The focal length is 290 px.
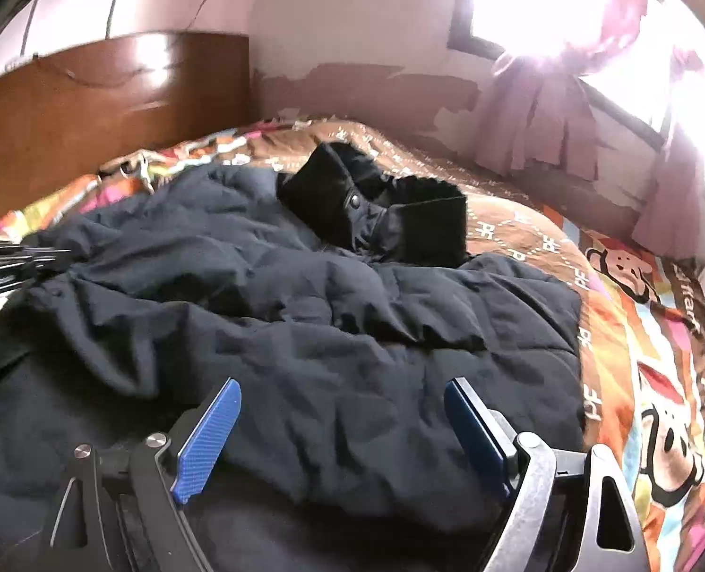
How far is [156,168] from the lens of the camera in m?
0.532

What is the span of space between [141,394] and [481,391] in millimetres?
199

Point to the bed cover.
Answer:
(631, 351)

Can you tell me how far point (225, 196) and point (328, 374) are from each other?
0.256 metres

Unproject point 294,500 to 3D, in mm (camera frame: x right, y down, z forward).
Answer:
(-28, 103, 110)

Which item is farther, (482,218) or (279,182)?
(482,218)

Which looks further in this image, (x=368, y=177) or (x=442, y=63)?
(x=442, y=63)

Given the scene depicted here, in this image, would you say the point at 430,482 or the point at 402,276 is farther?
the point at 402,276

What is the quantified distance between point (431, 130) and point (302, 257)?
96.5 centimetres

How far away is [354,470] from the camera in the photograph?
11.5 centimetres

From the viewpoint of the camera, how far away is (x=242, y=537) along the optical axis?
0.299 feet

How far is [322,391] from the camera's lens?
0.140 metres

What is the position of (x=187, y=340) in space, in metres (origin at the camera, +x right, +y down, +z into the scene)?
(-0.094, 0.030, 0.143)

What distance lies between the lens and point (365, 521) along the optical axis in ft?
0.343

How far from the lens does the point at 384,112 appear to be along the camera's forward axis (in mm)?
965

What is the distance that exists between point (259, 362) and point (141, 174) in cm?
59.1

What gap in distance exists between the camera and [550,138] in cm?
67.6

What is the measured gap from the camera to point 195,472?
6.1 centimetres
